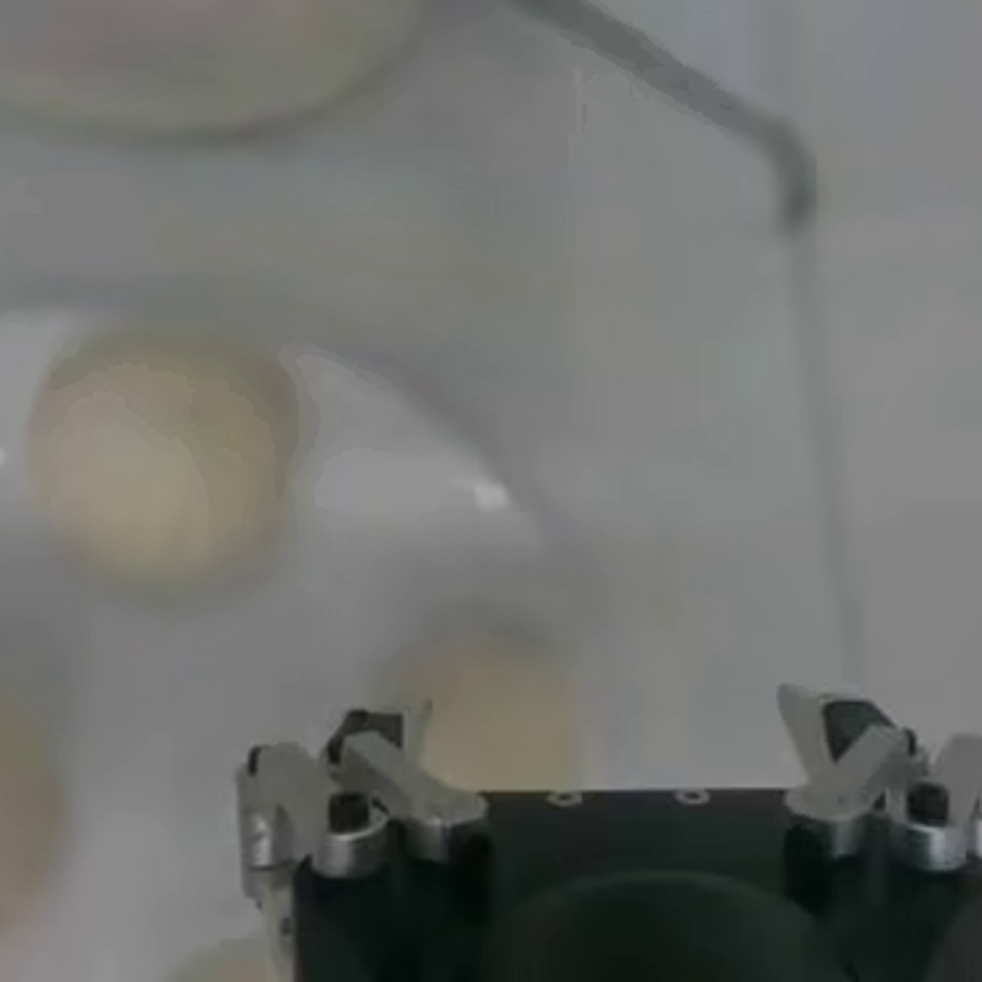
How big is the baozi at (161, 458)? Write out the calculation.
Physical size ≈ 9.7 cm
Edge pixels: (161, 329), (161, 585)
Size in pixels = 585 - 329 = 256 px
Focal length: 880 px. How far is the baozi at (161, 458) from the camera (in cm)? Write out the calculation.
Depth = focal length · physical size / size in pixels = 880 · 9.7 / 256 = 33.3 cm
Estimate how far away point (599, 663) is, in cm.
40.5
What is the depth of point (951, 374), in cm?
40.6
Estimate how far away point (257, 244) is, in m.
0.356
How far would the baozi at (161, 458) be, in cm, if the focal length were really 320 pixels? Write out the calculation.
Depth = focal length · physical size / size in pixels = 320 · 9.7 / 256 = 12.1 cm
